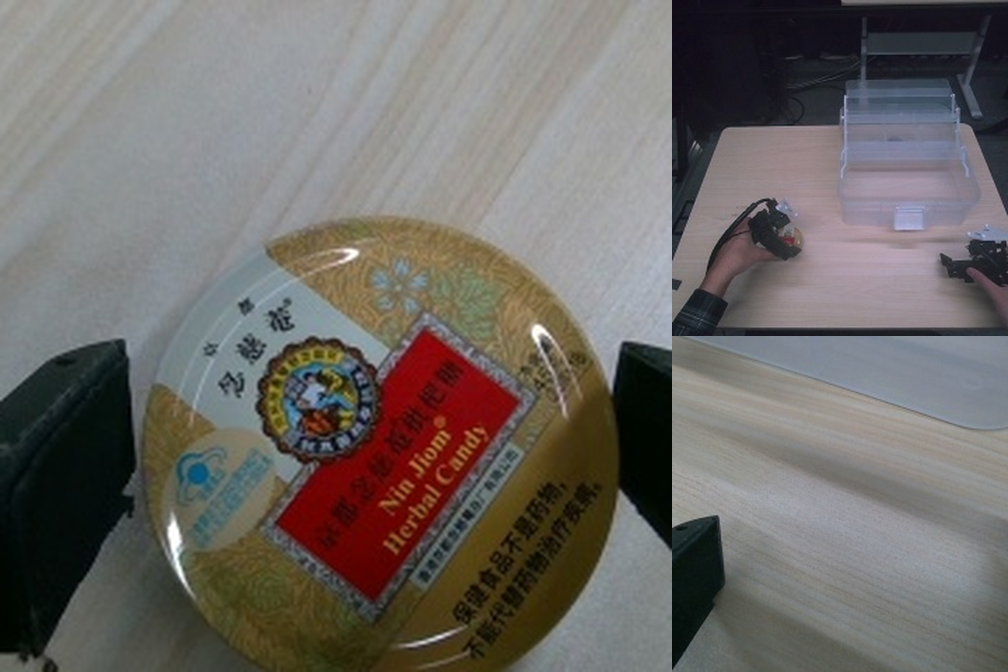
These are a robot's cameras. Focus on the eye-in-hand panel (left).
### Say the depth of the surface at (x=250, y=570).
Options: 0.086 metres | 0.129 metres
0.086 metres

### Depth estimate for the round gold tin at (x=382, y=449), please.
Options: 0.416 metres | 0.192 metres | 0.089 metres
0.089 metres

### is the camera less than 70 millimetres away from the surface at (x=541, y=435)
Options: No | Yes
No

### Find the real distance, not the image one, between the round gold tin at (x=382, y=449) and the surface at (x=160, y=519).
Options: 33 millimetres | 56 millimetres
33 millimetres

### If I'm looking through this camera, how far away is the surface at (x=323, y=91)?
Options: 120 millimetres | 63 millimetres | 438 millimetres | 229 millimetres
120 millimetres

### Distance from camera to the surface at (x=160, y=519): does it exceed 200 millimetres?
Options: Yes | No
No

